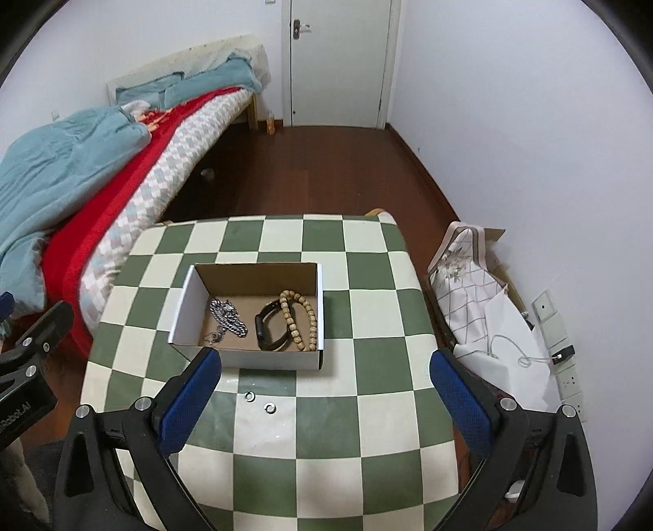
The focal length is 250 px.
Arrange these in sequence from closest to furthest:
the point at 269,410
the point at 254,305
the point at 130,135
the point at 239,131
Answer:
the point at 269,410 < the point at 254,305 < the point at 130,135 < the point at 239,131

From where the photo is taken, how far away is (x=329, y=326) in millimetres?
348

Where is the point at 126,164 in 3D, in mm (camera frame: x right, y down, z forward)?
(-659, -376, 577)

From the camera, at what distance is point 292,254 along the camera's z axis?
426mm

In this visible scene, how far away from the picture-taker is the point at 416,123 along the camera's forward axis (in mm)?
1422

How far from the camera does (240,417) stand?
0.862ft

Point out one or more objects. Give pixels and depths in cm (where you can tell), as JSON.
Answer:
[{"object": "open cardboard box", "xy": [192, 302], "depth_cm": 30.6}, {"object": "patterned bag", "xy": [465, 281], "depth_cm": 71.3}, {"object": "silver chain", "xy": [229, 320]}, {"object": "green-and-white checked table", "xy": [367, 368], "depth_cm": 31.2}, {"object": "black band", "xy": [265, 326]}]

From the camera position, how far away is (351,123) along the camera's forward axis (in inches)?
79.00

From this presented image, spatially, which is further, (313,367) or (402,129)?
(402,129)

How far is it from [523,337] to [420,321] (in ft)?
1.645

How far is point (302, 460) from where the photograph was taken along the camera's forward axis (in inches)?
9.27

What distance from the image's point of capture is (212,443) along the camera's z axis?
237mm

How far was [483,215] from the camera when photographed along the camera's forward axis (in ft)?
2.963

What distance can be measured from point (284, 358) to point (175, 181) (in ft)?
2.255

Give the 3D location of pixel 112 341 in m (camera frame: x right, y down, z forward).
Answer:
(-0.356, 0.107, 0.299)

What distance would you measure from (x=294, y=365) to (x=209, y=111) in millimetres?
1288

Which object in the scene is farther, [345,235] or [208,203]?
[208,203]

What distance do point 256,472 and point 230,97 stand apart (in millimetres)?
1696
